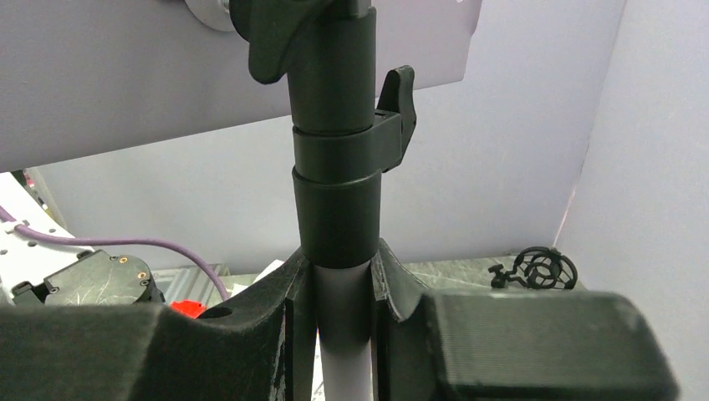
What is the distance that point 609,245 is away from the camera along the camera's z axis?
24.47 inches

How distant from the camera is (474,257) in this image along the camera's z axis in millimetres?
777

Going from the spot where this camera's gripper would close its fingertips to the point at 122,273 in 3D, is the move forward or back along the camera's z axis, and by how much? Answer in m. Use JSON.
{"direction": "forward", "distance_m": 0.088}

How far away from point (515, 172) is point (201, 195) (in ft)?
1.944

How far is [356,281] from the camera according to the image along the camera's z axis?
0.373ft

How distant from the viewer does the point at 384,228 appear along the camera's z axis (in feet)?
2.406

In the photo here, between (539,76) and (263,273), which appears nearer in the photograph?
(539,76)

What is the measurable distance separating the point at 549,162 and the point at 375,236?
671mm

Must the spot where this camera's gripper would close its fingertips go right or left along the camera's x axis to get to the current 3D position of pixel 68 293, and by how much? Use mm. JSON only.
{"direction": "left", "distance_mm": 176}

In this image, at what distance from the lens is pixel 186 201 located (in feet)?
2.243

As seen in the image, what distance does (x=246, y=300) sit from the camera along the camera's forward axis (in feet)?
0.267

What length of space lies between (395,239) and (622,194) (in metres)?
0.402

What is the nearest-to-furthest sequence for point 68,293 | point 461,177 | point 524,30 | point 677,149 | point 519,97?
point 68,293
point 677,149
point 524,30
point 519,97
point 461,177

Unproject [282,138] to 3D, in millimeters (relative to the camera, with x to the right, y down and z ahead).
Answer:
(-136, -105, 627)

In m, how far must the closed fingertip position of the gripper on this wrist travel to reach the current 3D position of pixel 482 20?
0.527

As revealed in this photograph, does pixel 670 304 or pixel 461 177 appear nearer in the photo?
pixel 670 304

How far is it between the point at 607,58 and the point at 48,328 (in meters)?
0.742

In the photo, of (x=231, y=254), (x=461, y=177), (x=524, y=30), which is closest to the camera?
(x=524, y=30)

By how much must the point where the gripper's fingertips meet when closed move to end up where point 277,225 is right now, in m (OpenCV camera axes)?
(-0.159, 0.035, 0.570)

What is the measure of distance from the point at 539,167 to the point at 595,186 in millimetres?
100

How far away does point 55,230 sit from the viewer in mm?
314

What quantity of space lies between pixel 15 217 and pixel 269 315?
0.369m

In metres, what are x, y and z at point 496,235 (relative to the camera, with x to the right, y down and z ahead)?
(0.283, 0.076, 0.759)

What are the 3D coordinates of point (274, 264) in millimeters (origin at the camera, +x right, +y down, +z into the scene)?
(-178, 135, 746)

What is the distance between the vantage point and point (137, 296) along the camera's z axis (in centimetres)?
22.7

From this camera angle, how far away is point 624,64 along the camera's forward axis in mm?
561
